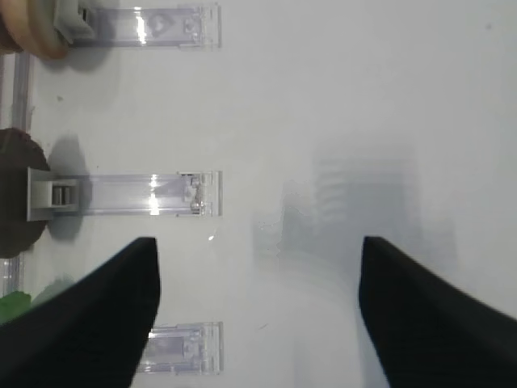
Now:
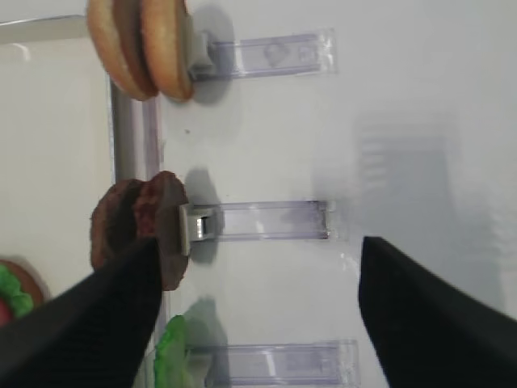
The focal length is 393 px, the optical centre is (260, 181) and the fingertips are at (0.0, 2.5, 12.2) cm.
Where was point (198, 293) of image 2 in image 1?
[55, 272]
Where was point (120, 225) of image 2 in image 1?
out of view
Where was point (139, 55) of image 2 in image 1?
out of view
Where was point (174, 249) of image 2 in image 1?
[16, 214]
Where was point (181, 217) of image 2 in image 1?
[27, 180]
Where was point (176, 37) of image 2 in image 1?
out of view
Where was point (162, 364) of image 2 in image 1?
out of view
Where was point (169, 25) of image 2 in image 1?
out of view
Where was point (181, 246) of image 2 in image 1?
[26, 212]
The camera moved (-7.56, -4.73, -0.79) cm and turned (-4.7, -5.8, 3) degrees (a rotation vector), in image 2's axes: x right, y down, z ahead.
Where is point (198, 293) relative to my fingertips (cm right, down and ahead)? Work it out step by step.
Same point in image 1: (55, 272)
Lens distortion: small
Without the rotation = (55, 272) rotated by (4.7, 5.8, -3) degrees = (110, 244)
Disparity in x = 110 − 198 = -88 px
Pixels from centre = 110 − 260 = -150 px
Depth = (focal length × move right − pixels from centre × move ahead) ÷ disparity = (393 × (-7.56) − (-150) × (-0.79)) ÷ (-88) = (-2971.08 − 118.5) ÷ (-88) = -3089.58 ÷ (-88) = 35.1 cm
Right of the camera = (x − centre x) × depth ÷ focal length = (198 − 260) × 35.1 ÷ 393 = -5.5 cm
Down from the camera = (y − centre y) × depth ÷ focal length = (293 − 181) × 35.1 ÷ 393 = 10.0 cm
Offset = (right, down, depth) − fingertips = (-5.5, 10.0, 35.1) − (0.0, 2.5, 12.2) = (-5.5, 7.5, 22.9) cm
Between the fingers? no
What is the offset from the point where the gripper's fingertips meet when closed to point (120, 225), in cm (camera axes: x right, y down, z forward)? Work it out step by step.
Same point in image 1: out of view, so can't triangulate
Depth ≈ 28.7 cm
Right of the camera = (x − centre x) × depth ÷ focal length = (120 − 260) × 28.7 ÷ 393 = -10.2 cm
Down from the camera = (y − centre y) × depth ÷ focal length = (225 − 181) × 28.7 ÷ 393 = 3.2 cm
Offset = (right, down, depth) − fingertips = (-10.2, 3.2, 28.7) − (0.0, 2.5, 12.2) = (-10.2, 0.7, 16.5) cm
Between the fingers? no
